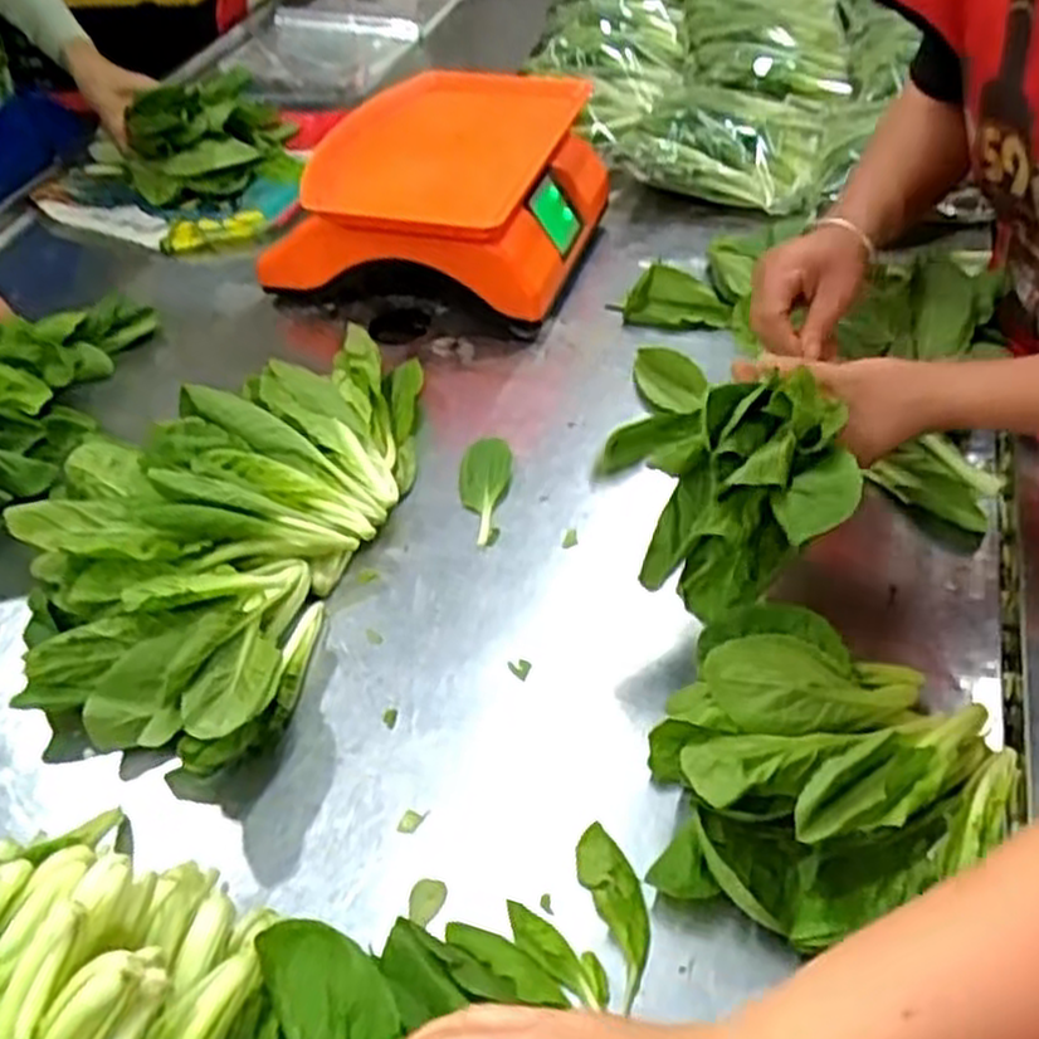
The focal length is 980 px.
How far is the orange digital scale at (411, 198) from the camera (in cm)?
98.6
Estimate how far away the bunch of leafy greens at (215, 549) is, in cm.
72.0
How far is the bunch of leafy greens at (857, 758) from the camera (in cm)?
53.4
